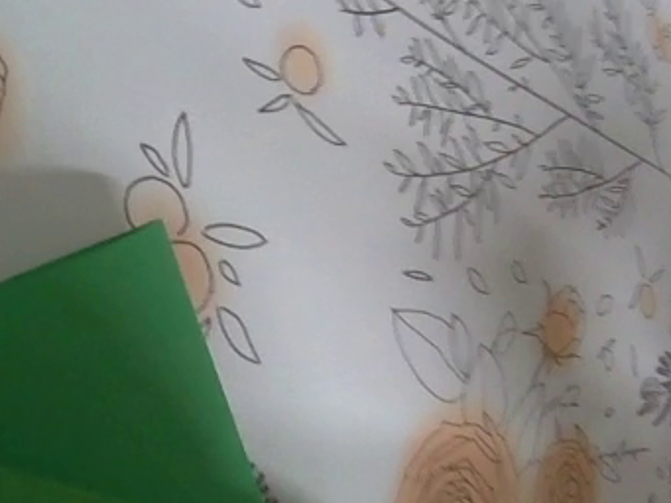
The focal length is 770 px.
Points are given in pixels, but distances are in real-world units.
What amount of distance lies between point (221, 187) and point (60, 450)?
44 millimetres

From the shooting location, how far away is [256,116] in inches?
4.71

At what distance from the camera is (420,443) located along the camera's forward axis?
0.14m

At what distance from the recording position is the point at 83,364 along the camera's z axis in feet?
0.30

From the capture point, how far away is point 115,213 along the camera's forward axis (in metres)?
0.10

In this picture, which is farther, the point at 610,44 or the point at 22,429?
the point at 610,44

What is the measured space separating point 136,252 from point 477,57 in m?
0.09

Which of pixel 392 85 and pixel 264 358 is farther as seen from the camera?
pixel 392 85

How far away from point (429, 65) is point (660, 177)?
105 mm

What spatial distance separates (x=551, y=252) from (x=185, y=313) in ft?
0.34

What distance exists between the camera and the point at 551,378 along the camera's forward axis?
17.4 cm

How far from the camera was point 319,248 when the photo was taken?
12.6 centimetres

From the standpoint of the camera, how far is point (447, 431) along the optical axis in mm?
146

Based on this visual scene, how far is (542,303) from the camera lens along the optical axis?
0.17 meters

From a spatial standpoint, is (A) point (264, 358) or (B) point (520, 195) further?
(B) point (520, 195)

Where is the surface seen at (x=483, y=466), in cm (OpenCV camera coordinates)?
(3.0, 4.4, 15.3)

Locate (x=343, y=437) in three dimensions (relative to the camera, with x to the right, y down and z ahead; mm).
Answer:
(1, 31, 126)

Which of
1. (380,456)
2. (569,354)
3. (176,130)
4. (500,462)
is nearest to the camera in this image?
(176,130)

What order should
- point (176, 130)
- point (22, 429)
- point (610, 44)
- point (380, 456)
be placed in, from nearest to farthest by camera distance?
point (22, 429) < point (176, 130) < point (380, 456) < point (610, 44)

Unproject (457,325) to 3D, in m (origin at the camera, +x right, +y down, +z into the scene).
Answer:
(0.024, 0.015, 0.151)

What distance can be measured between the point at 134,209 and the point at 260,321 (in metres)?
0.03

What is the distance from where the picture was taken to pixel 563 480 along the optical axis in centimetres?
17.5
